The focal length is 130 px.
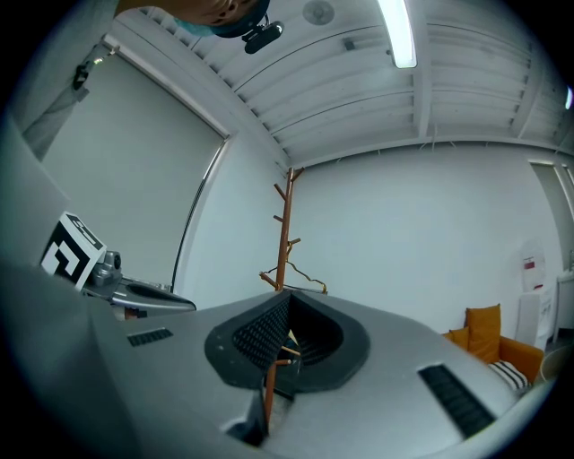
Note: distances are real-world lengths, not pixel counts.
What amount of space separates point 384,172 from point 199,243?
2005mm

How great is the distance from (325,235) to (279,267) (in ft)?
3.555

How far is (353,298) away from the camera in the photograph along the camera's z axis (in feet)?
3.652

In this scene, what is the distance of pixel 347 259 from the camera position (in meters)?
1.285

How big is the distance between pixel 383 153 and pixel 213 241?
216.1cm

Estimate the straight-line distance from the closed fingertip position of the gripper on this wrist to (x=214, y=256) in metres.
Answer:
1.123

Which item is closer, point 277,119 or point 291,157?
point 277,119

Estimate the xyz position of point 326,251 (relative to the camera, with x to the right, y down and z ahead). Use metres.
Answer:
(0.398, 0.281, 1.438)

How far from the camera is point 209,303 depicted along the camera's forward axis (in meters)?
0.915

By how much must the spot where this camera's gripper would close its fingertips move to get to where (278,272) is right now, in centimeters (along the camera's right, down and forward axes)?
(-4.1, 13.3, 41.9)

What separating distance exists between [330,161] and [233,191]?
142.9 centimetres

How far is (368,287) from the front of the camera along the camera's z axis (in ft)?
3.563

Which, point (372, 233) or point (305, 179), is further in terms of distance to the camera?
point (305, 179)

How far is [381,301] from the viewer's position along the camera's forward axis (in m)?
0.971

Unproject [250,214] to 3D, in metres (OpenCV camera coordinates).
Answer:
(-0.430, -0.120, 1.427)

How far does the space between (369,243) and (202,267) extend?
4.930 feet

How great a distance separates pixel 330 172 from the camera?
177.9cm

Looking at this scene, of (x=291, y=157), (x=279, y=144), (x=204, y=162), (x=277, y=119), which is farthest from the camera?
(x=291, y=157)

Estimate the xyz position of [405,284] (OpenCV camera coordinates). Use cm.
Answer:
(99.8, 51.0, 90.7)

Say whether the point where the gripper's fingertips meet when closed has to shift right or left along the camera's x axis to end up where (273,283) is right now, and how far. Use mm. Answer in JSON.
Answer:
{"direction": "left", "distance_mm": 56}

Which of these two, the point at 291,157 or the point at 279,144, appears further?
the point at 291,157

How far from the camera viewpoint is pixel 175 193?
949 mm

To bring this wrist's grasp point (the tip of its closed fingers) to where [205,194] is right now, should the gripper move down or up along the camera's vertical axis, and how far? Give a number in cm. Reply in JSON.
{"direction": "up", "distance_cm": 32.1}

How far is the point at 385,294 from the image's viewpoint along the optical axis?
0.978m

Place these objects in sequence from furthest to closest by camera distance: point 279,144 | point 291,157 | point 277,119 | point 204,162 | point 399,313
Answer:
point 291,157, point 279,144, point 277,119, point 204,162, point 399,313

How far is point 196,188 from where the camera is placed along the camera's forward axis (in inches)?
44.18

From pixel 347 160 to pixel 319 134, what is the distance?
525 millimetres
